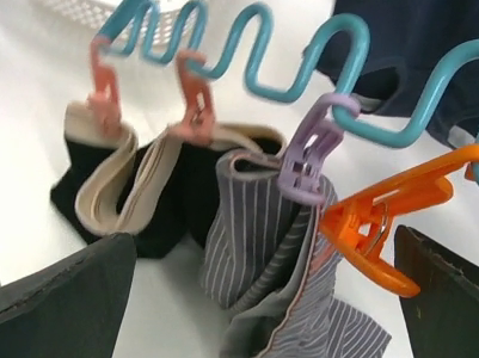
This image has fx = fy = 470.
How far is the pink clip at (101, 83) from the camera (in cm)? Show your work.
Physical size ≈ 6.5 cm
Edges: (97, 37), (106, 134)
Size in the image = √((106 − 97)² + (134 − 37)²) = 97 px
Depth = focal length × physical size / size in the image = 470 × 6.5 / 97 = 31.5 cm
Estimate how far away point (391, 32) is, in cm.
33.0
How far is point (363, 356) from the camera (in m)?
0.409
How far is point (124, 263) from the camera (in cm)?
14.2
